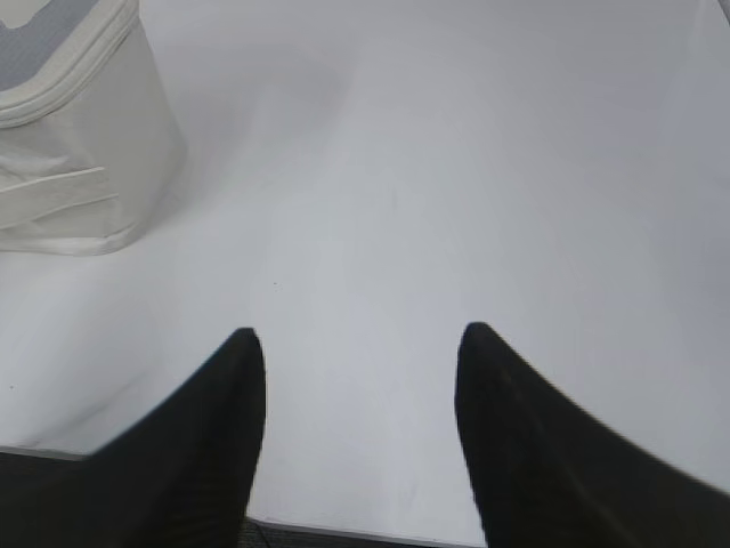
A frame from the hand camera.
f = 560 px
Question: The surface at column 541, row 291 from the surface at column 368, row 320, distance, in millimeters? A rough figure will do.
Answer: 120mm.

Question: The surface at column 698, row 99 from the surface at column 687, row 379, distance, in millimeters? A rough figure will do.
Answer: 271mm.

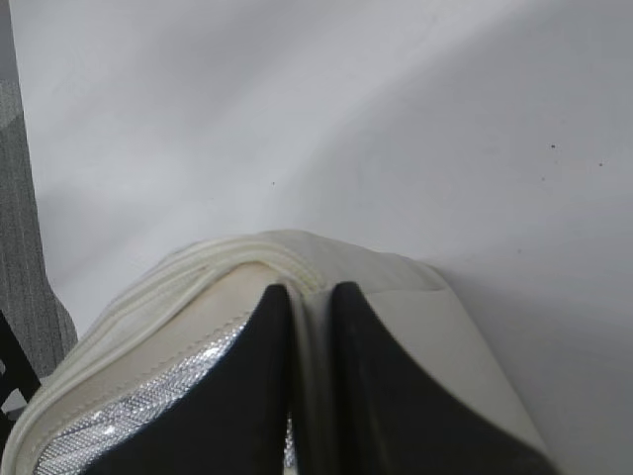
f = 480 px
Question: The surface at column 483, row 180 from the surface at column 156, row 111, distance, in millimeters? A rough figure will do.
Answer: 235mm.

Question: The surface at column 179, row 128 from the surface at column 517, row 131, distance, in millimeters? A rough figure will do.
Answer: 217mm.

